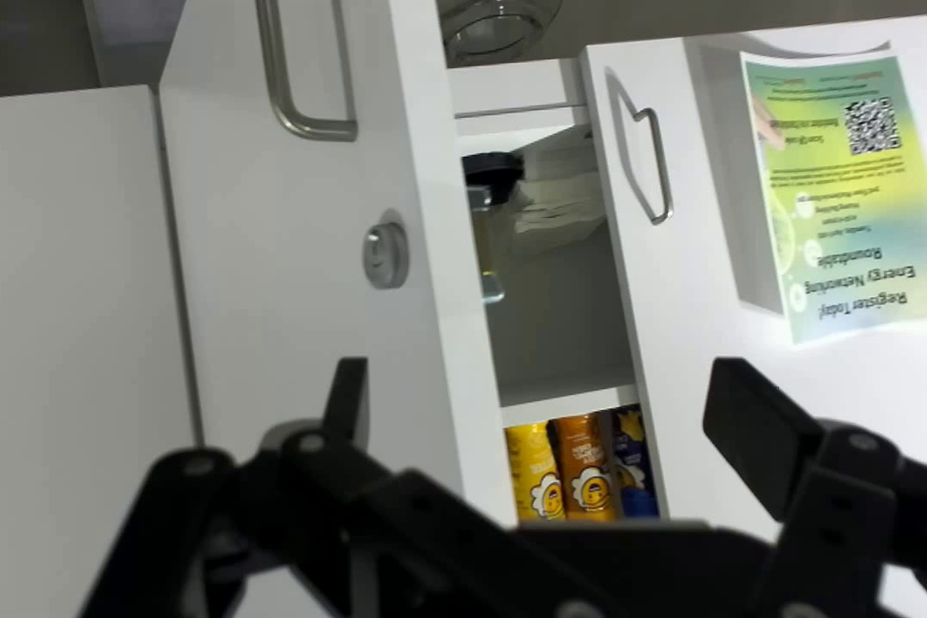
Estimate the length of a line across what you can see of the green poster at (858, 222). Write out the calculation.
Physical size ≈ 27.4 cm
Edge pixels: (828, 57), (877, 325)
Size in pixels = √((877 - 828)² + (325 - 57)²) = 272 px
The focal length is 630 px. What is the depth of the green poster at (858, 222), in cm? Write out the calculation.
Distance from the camera = focal length · physical size / size in pixels = 630 · 27.4 / 272 = 63.5 cm
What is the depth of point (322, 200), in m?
0.266
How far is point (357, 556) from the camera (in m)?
0.096
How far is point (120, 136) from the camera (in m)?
0.536
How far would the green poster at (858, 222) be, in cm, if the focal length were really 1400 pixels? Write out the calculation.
Distance from the camera = focal length · physical size / size in pixels = 1400 · 27.4 / 272 = 141.0 cm
